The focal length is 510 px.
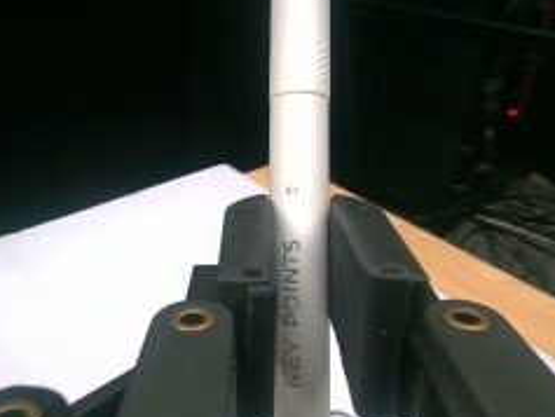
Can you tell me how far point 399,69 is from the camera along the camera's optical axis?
165.2cm

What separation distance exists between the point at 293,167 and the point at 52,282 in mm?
384

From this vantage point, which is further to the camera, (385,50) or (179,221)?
(385,50)

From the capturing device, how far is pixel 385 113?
5.703 ft

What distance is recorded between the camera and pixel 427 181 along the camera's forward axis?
1.765 meters

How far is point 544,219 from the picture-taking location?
75.96 inches

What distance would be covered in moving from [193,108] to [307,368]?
37.05 inches

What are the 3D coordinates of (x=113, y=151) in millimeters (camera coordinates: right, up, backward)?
(-289, 101, -881)

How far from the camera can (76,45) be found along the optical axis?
77.3 cm

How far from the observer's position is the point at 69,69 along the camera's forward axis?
0.775m

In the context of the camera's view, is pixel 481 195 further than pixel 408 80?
Yes

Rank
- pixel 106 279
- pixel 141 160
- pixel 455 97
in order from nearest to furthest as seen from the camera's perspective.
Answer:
pixel 106 279 → pixel 141 160 → pixel 455 97

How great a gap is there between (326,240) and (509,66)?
2011mm

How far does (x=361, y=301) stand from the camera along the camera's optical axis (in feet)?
0.249

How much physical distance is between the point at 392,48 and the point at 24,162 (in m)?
1.233

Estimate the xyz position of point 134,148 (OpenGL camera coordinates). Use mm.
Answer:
(-261, 109, -915)

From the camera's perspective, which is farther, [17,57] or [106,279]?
[17,57]

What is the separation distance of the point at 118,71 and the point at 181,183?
1.188ft

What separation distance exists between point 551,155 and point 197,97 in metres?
1.404

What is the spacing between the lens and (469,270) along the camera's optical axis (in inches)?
19.45

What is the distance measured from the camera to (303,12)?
0.327ft

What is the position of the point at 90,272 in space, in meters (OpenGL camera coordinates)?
(-0.164, -0.056, -0.435)

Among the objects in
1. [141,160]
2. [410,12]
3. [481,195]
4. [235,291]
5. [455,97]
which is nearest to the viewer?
[235,291]
